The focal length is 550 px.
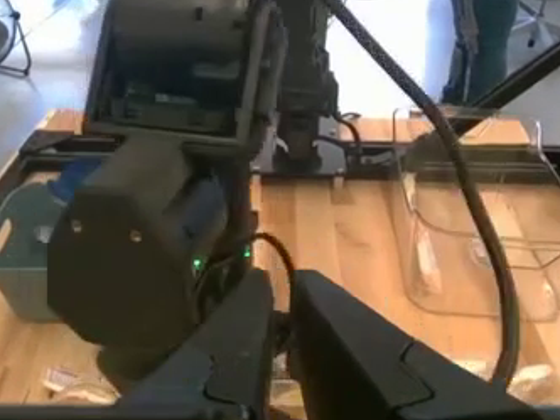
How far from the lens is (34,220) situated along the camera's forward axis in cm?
56.8

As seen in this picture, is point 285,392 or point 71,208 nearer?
point 71,208

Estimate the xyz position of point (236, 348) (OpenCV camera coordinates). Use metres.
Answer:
(-0.006, 0.018, 0.071)

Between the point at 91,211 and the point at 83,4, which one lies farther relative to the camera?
the point at 83,4

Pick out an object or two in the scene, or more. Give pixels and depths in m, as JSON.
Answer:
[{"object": "table", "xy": [346, 255], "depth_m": 0.612}]

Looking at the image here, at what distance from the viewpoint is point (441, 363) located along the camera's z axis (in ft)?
0.228

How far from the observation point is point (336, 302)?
0.294ft

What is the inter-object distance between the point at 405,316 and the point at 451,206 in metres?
0.202

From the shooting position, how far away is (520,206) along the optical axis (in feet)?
2.297

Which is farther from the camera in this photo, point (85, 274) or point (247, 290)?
point (85, 274)

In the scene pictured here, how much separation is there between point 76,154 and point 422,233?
1.566 ft

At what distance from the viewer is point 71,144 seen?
0.755m

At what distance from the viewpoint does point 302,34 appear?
1.854 feet

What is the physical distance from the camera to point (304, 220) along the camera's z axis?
66.2cm

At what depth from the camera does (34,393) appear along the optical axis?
0.447 metres

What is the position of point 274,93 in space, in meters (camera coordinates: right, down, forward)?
(-0.003, -0.054, 0.252)

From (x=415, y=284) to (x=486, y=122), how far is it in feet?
0.902

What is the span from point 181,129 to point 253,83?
0.123ft
